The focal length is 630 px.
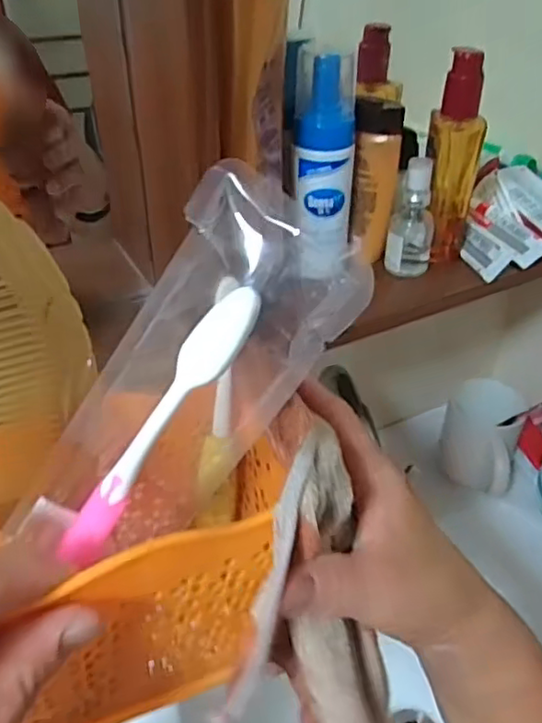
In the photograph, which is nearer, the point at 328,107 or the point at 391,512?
the point at 391,512

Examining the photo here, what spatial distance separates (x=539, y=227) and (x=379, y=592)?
0.382 meters

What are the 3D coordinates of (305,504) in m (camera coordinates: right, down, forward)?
(0.011, 0.046, 0.200)

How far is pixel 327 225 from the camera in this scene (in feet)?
1.561

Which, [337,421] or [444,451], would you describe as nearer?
[337,421]

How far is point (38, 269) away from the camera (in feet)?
0.645

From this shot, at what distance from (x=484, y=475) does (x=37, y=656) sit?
562 millimetres

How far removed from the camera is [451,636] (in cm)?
25.7

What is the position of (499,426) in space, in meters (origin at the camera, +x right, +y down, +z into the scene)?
(0.231, 0.066, 0.641)

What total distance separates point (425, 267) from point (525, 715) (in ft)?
1.106

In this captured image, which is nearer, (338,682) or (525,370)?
(338,682)

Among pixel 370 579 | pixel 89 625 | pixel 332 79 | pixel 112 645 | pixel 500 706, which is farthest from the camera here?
pixel 332 79

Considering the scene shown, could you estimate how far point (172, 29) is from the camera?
1.033 ft

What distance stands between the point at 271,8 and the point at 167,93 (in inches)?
3.05

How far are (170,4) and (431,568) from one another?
28.4 centimetres

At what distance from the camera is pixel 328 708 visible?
9.39 inches

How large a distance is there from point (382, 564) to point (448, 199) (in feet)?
1.133

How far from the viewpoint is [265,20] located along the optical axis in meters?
0.357

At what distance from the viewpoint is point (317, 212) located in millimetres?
470

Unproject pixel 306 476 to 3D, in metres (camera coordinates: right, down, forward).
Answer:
(0.011, 0.037, 0.202)

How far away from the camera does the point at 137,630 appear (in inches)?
8.20

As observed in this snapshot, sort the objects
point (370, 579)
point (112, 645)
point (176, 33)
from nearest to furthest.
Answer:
1. point (112, 645)
2. point (370, 579)
3. point (176, 33)

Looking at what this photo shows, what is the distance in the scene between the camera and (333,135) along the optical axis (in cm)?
44.8
